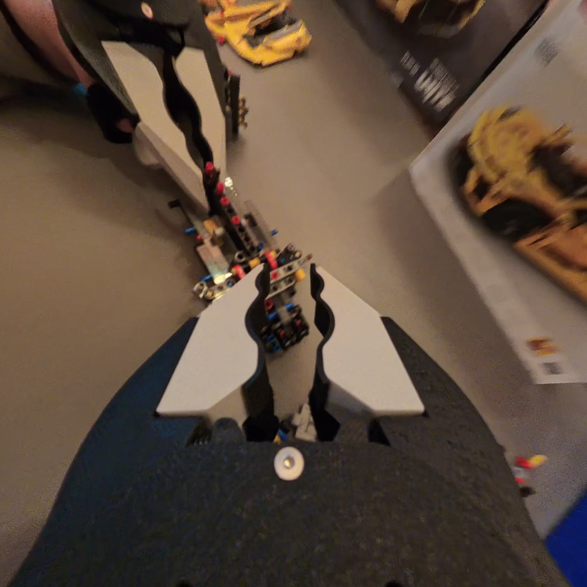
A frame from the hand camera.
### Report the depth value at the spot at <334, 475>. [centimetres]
approx. 5 cm

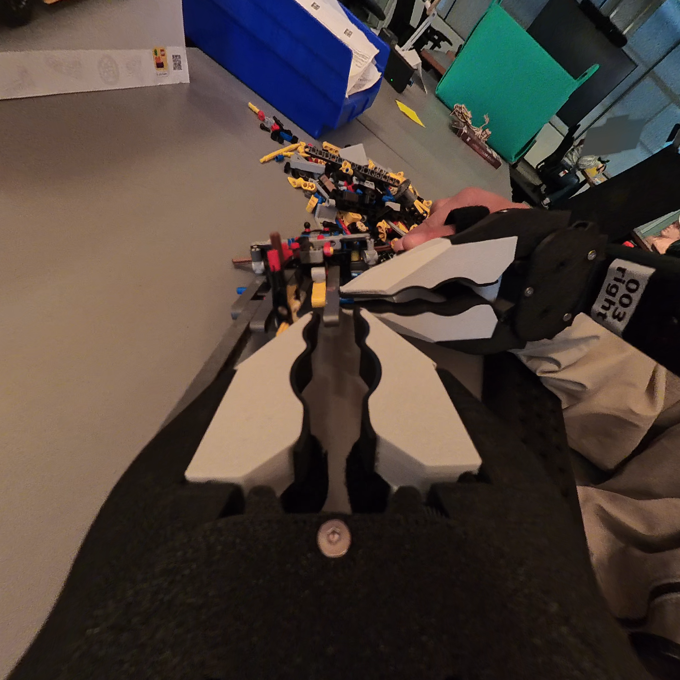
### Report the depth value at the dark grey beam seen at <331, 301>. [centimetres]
approx. 15 cm

